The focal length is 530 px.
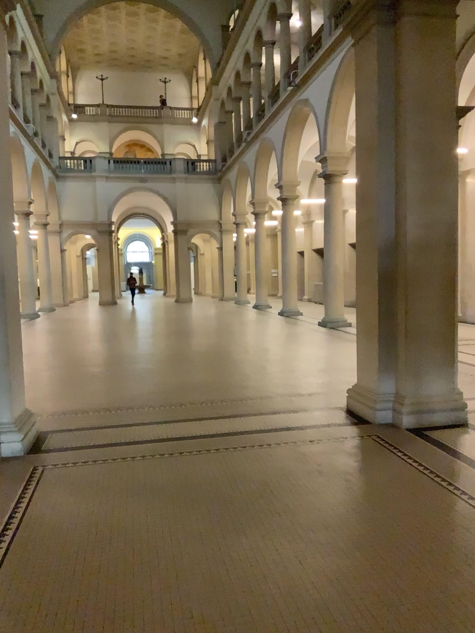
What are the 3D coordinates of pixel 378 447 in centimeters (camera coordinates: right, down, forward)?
(122, 119, 452)

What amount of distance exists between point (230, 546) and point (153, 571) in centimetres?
46

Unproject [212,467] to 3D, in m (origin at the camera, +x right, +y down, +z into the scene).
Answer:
(-0.19, 1.26, 4.20)

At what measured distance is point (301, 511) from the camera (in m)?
3.37

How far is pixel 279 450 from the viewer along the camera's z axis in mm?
4551

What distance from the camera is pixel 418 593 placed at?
249cm

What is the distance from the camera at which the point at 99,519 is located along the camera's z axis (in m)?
3.34

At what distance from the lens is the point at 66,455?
446cm

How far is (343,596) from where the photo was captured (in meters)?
2.49

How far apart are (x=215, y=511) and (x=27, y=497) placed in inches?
52.7

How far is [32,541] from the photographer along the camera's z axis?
3.07 m

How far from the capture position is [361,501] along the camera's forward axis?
137 inches

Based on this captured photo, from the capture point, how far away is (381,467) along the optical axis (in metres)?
4.08

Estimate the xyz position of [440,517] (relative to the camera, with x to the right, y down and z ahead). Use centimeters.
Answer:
(126, 128, 326)
